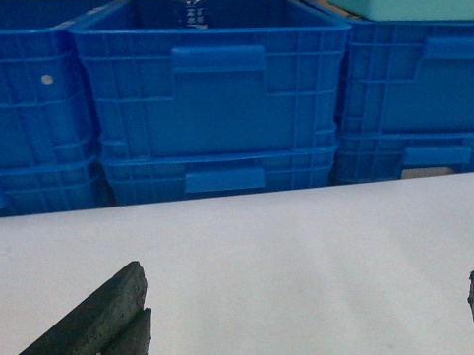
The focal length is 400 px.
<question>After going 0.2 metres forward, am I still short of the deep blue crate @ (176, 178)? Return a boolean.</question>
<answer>True</answer>
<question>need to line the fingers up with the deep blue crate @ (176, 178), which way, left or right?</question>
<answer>Left</answer>
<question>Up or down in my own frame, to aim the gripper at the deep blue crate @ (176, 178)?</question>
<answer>Down</answer>
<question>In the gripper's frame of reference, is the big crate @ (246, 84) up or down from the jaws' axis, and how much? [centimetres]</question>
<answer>Down 6.7 centimetres</answer>
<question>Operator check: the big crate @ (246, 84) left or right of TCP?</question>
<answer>Left</answer>
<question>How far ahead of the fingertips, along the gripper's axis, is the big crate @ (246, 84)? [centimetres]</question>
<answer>Around 39.7 centimetres</answer>
